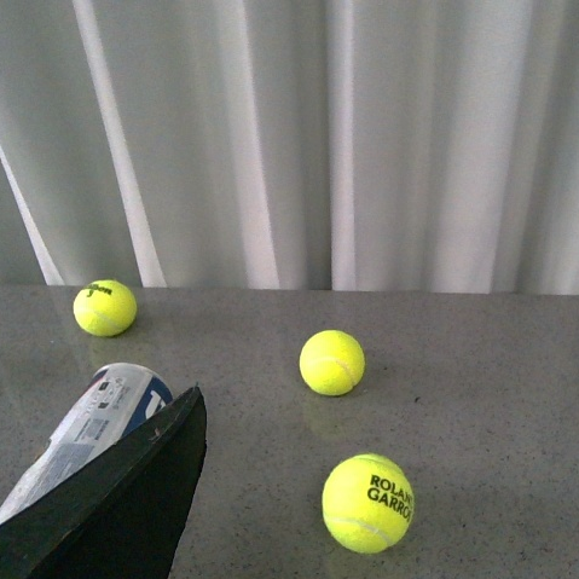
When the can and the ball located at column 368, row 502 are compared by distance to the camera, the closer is the ball.
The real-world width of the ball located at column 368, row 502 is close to 66 mm.
